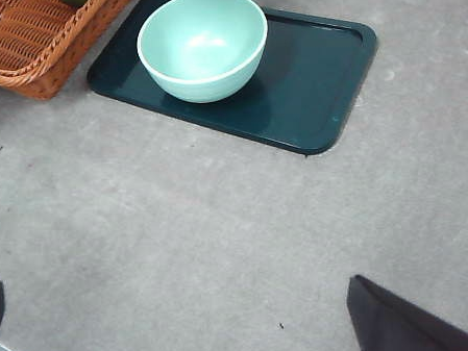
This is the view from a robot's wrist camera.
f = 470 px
- You're looking through the wrist camera. How would you move to aim straight at the bowl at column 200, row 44, in inches?
- 1.0 in to the right, 1.1 in up
- Moving forward 25 in along where it's aimed, does the hand stay short of the bowl?
- no
